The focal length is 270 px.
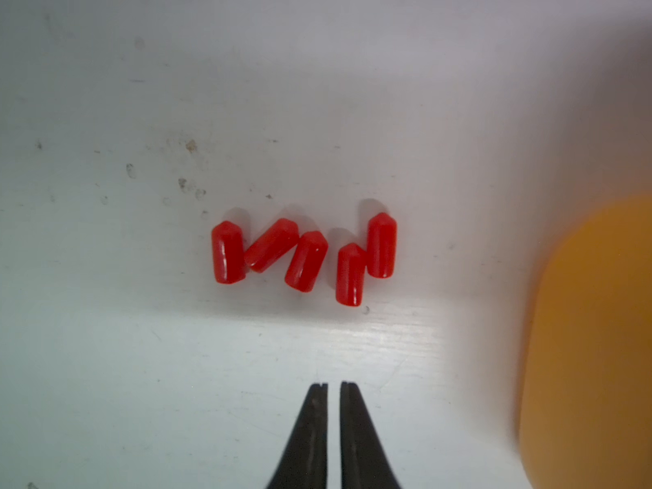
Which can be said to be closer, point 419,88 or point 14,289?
point 419,88

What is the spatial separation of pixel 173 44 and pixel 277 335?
0.117 m

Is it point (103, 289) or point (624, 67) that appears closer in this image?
point (624, 67)

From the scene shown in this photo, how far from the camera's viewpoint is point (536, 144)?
0.103 m

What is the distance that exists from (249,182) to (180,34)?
0.055m

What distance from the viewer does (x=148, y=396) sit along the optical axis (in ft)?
0.454

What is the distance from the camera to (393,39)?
3.87 inches

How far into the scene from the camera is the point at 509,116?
0.332 feet

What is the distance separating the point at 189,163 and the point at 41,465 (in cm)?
17.2

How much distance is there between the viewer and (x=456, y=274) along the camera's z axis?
11.7 centimetres

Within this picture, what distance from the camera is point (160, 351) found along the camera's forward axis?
132 mm

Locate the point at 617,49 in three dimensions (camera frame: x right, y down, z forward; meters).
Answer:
(0.106, -0.066, 0.094)

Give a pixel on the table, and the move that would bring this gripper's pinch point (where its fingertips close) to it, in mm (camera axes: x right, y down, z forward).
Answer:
(119, 338), offset (-100, -8, 36)

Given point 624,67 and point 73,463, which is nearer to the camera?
point 624,67

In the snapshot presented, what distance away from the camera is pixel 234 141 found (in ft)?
0.361

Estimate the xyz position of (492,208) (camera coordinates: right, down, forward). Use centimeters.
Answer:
(6.8, -1.4, 10.9)

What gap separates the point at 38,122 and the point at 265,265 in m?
0.104

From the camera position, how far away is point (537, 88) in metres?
0.098
